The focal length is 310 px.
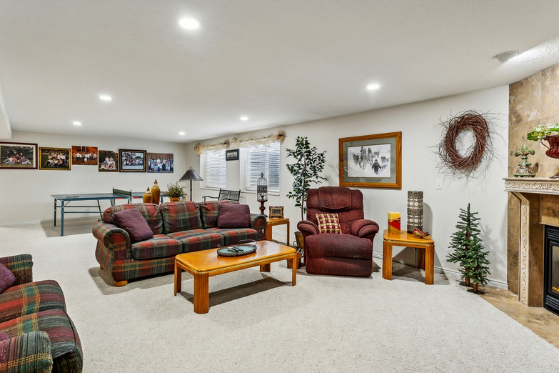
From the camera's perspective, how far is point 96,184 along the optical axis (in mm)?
7867

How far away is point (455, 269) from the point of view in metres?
3.99

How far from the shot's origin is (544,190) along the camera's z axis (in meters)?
2.78

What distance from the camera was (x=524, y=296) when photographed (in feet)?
10.3

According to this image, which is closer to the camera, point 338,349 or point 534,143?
point 338,349

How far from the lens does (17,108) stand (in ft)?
14.6

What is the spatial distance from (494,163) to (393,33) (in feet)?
7.52

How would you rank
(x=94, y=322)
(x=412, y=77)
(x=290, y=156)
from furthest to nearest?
(x=290, y=156) → (x=412, y=77) → (x=94, y=322)

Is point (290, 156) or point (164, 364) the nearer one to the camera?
point (164, 364)

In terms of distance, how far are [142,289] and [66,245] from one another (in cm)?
275

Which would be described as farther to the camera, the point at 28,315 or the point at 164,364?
the point at 164,364

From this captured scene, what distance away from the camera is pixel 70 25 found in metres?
1.99

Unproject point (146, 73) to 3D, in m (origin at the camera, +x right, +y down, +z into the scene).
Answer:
(-1.35, -1.14, 3.02)

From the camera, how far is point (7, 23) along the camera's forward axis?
1911 millimetres

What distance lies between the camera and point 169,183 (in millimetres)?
9180

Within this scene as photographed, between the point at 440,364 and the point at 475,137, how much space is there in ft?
8.71

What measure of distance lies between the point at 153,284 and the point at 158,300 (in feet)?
1.69

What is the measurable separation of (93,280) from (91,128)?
4265 mm

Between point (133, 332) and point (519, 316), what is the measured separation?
10.8 ft

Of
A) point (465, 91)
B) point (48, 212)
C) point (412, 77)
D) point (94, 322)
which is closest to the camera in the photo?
point (94, 322)

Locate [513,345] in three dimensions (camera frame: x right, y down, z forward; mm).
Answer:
(1702, 1159, 2368)

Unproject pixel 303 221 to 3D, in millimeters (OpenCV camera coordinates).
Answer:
(305, 473, 4168)

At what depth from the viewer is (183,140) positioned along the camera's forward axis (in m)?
8.69
